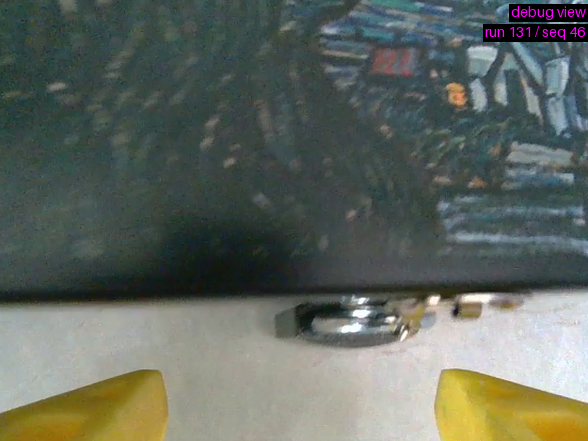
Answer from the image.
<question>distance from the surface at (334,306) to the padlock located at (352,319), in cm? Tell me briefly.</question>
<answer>Best guess: 0.5 centimeters.</answer>
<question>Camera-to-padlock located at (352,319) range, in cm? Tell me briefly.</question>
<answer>8.2 centimeters from the camera.</answer>
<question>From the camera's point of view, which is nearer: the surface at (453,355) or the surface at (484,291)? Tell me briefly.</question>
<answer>The surface at (484,291), I think.</answer>
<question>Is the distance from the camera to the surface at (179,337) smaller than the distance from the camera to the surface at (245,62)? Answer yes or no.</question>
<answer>no</answer>
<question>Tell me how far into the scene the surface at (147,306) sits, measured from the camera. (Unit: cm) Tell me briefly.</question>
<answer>The depth is 12.4 centimeters.</answer>
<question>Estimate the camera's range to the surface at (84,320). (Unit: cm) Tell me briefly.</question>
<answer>Depth: 12.0 centimeters.</answer>
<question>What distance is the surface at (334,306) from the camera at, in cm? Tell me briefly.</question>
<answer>Depth: 8.5 centimeters.</answer>
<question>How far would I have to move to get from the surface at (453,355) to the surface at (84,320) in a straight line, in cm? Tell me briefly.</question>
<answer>They're about 11.9 centimeters apart.</answer>
